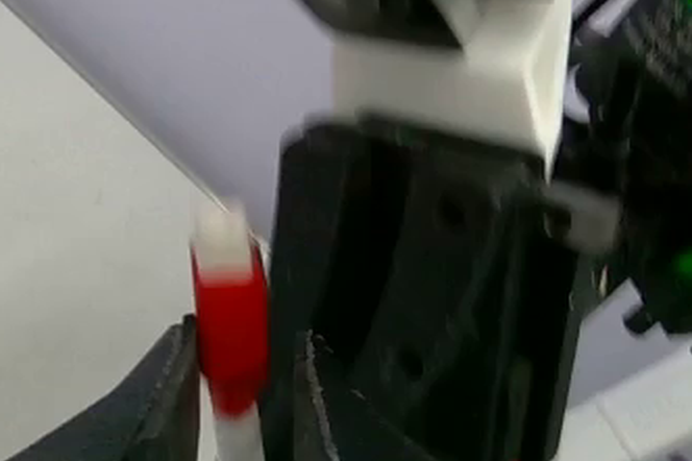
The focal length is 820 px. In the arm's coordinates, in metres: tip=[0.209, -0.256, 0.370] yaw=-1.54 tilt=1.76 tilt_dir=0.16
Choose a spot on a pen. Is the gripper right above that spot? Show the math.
Pen: pixel (226, 255)
Spot straight below the gripper: below the image
Error right in the image ≈ -0.014 m
Error up in the image ≈ 0.004 m
Image right, in the arm's axes = (cos(yaw), sin(yaw)) = (cos(-1.54), sin(-1.54)) = (0.031, -1.000)
Image up, in the arm's axes = (-sin(yaw), cos(yaw)) = (1.000, 0.031)
Move = error right × image right + error up × image up = -0.014 × (0.031, -1.000) + 0.004 × (1.000, 0.031) = (0.004, 0.014) m
New position = tip + move = (0.209, -0.256) + (0.004, 0.014) = (0.213, -0.242) m
Length of the move = √(0.004² + 0.014²) = 0.015 m
Lined up (within 0.02 m)? 0.015 < 0.02, so yes
